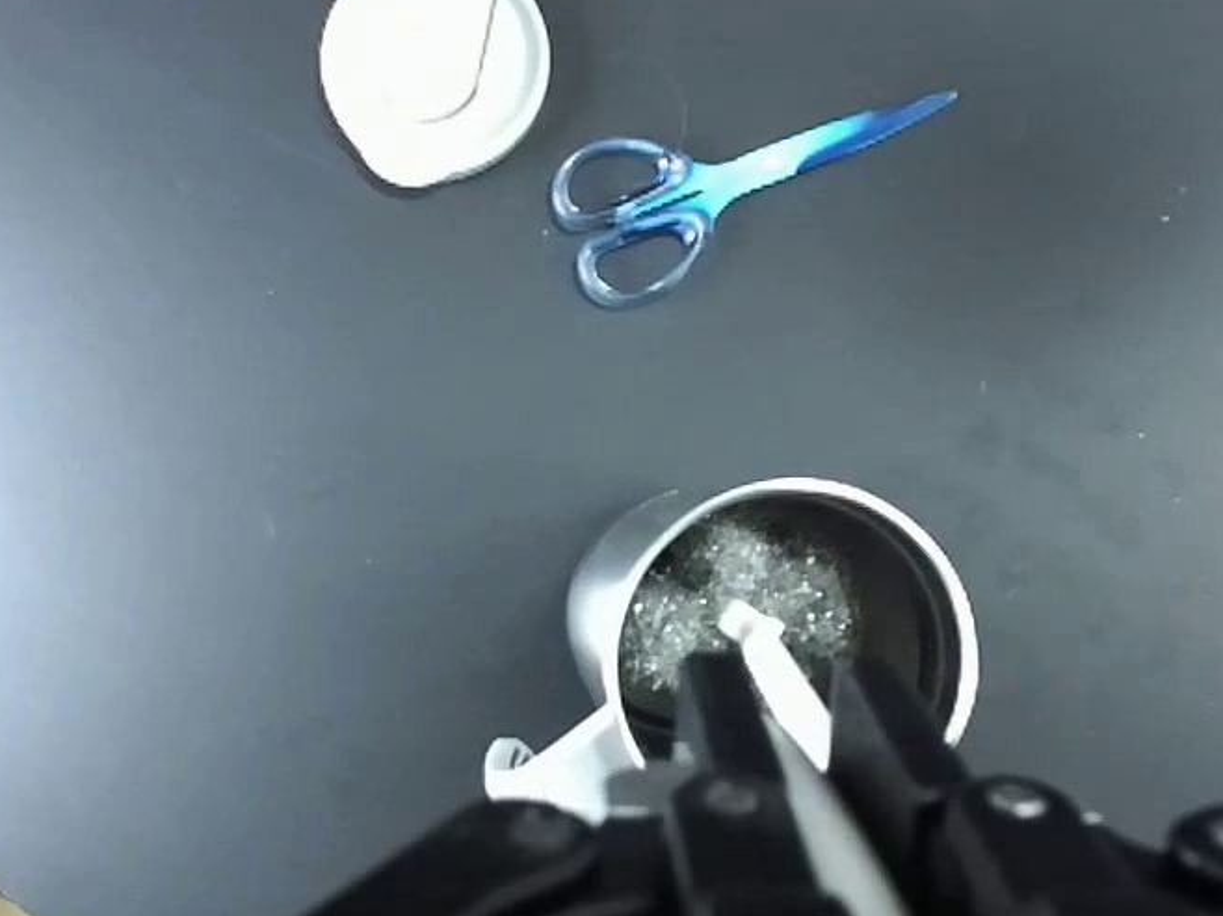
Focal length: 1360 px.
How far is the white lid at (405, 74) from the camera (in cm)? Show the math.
True size ≈ 8.7 cm
Endpoints: (332, 111), (536, 9)
Apparent size = √((536 - 332)² + (111 - 9)²) = 228 px
Depth = focal length × true size / apparent size = 1360 × 8.7 / 228 = 51.9 cm
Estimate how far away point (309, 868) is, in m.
0.55
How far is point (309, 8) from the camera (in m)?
0.53
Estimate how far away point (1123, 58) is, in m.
0.53
